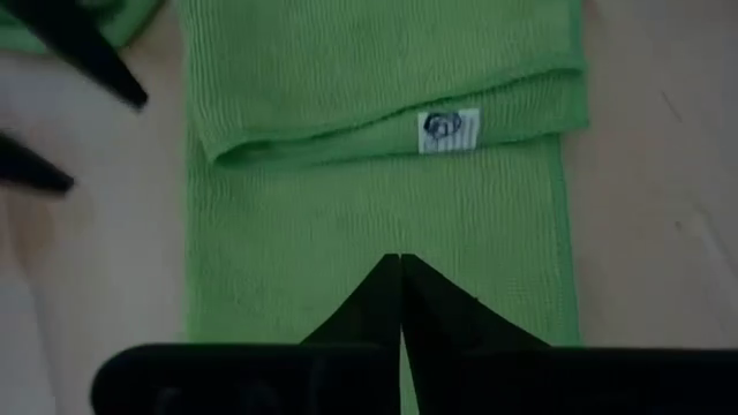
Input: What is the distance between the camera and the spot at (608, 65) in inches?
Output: 5.6
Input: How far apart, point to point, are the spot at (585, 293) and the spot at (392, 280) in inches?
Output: 3.6
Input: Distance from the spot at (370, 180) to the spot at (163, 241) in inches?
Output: 3.9
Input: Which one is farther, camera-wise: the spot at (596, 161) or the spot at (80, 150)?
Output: spot at (80, 150)
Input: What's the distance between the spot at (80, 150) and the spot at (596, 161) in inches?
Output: 9.0
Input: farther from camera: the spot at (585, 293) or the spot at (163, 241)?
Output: spot at (163, 241)
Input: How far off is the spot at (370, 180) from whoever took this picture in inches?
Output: 6.0
